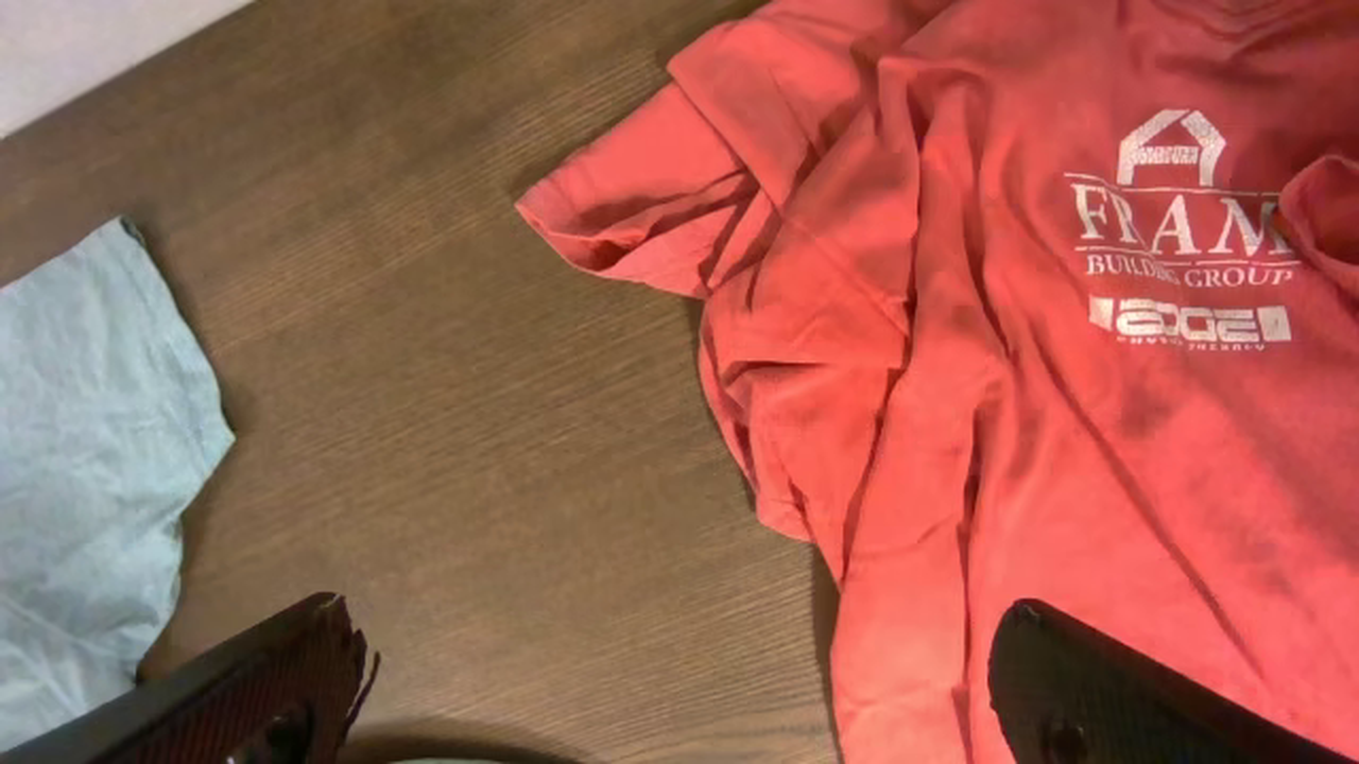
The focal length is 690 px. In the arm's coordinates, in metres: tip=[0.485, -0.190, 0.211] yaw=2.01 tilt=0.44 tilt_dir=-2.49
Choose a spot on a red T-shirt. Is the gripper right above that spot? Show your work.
Red T-shirt: pixel (999, 204)
Spot straight below the gripper: (722, 457)
Gap right in the image ≈ 0.108 m
Gap up in the image ≈ 0.104 m
Image right, in the arm's axes = (cos(yaw), sin(yaw)) = (cos(2.01), sin(2.01)) = (-0.425, 0.905)
Image up, in the arm's axes = (-sin(yaw), cos(yaw)) = (-0.905, -0.425)
Move = gap right · image right + gap up · image up = 0.108 · (-0.425, 0.905) + 0.104 · (-0.905, -0.425) = (-0.140, 0.054) m
New position = tip + move = (0.485, -0.190) + (-0.140, 0.054) = (0.345, -0.136) m
Distance to move = √((-0.140)² + 0.054²) = 0.150 m
Lined up (within 0.02 m)? 0.150 ≥ 0.02, so no
